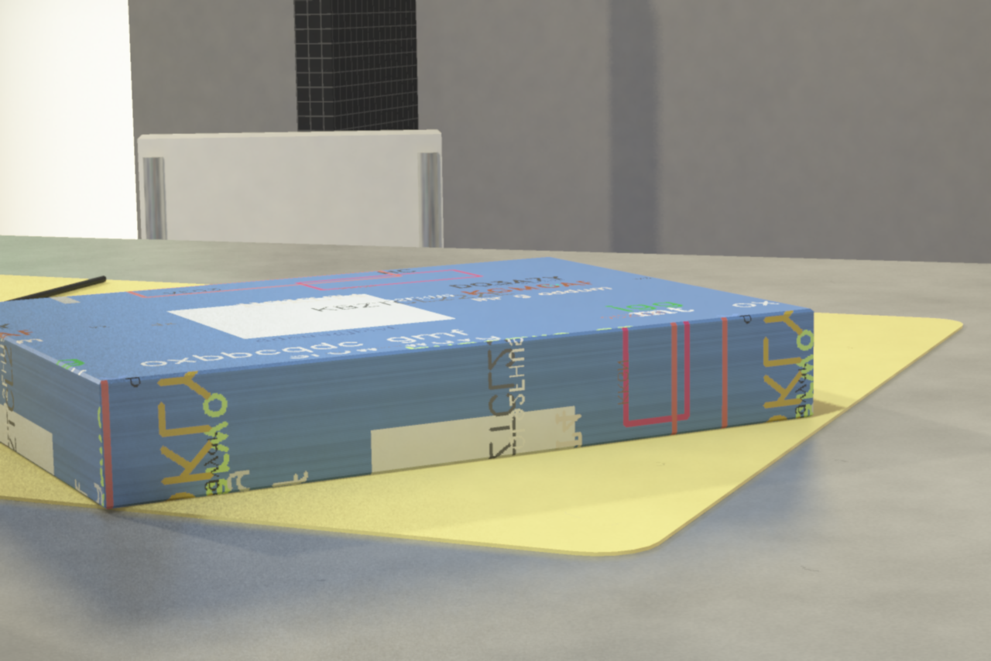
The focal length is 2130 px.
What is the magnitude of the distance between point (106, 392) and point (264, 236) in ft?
8.108

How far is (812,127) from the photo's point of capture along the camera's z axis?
4717 mm

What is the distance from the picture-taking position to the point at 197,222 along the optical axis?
2966 mm

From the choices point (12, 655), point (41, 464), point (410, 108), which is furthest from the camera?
point (410, 108)

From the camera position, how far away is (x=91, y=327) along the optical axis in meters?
0.600

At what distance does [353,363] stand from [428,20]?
16.470 feet

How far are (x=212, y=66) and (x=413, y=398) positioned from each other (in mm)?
5675

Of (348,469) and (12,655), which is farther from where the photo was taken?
(348,469)

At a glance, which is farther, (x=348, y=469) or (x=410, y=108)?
(x=410, y=108)

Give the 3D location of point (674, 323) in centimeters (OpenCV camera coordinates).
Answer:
(5.0, -0.2, 59.2)

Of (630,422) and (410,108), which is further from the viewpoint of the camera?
(410,108)

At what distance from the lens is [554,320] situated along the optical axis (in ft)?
1.969

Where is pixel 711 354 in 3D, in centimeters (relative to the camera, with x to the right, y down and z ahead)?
(6.1, 0.7, 59.9)

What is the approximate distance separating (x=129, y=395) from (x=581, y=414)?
0.129 m

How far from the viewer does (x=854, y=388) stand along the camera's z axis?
2.174 ft

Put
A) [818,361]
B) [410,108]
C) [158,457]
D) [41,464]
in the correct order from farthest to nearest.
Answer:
[410,108]
[818,361]
[41,464]
[158,457]

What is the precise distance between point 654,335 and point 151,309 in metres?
0.153

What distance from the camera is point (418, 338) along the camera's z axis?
57.1cm

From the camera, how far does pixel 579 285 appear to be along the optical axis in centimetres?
67.1

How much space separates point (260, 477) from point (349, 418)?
2.8 centimetres

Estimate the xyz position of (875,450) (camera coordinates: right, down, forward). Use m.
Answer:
(0.103, 0.033, 0.577)

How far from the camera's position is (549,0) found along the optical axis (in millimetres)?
5205

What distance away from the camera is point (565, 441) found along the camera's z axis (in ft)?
1.902
